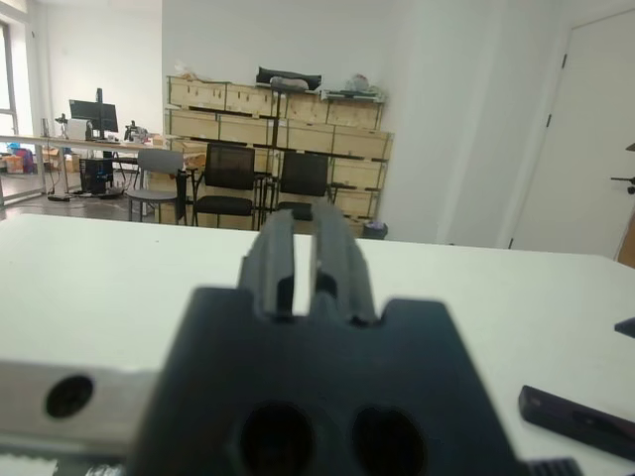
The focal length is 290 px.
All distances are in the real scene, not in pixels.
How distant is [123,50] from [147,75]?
382 millimetres

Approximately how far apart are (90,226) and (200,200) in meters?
1.78

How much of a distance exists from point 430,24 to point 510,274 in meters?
2.67

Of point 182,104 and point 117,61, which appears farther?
point 117,61

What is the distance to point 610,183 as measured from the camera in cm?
173.9

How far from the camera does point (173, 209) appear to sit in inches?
91.11

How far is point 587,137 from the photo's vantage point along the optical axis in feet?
6.32

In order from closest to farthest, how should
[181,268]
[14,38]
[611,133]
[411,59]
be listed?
[181,268] < [611,133] < [411,59] < [14,38]

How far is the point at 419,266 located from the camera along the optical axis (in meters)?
0.55

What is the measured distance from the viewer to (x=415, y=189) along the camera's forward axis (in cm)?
273.1

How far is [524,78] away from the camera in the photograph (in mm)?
2318

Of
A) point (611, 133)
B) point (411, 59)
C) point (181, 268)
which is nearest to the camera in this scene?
point (181, 268)

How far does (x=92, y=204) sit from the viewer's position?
3300mm

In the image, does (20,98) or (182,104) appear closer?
(182,104)

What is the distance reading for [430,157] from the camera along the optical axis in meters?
2.63

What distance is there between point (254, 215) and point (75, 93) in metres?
2.97

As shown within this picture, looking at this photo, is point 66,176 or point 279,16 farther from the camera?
point 66,176

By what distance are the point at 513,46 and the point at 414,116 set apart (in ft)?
2.88

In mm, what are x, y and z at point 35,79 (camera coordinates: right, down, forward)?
(-3222, -1944, 3459)

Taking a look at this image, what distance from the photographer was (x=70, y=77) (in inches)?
137.40

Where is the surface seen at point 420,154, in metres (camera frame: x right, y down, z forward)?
(1.084, -0.771, 2.644)

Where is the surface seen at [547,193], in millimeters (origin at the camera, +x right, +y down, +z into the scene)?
(1901, -351, 2235)

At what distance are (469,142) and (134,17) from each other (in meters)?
3.86
